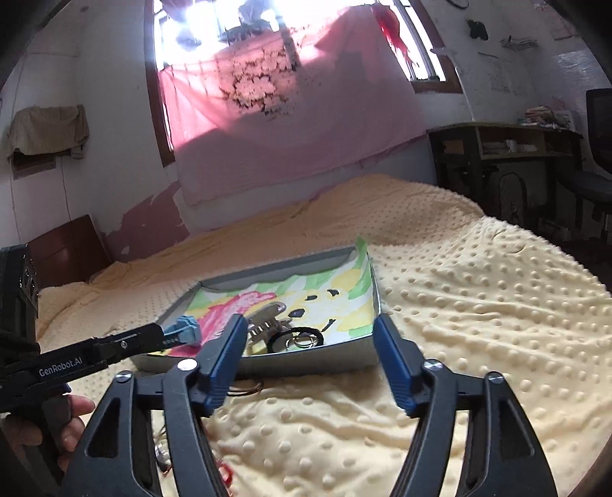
Tell me which of point <212, 289> and point <259, 177> sits nearer to the lens. Format: JSON
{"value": "point <212, 289>"}
how far away is point <428, 197> from the camera in this shot
Measure in metres. Format: JSON
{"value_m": 0.538}
Tell me the distance from the viewpoint to point <439, 194>. Measure in metres. Format: JSON
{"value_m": 0.534}
Range to point <289, 210>? Measure in metres. Format: JSON
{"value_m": 1.103}
Check whether point <313, 290> lies at a greater depth than point <350, 327>. Format: JSON
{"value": true}
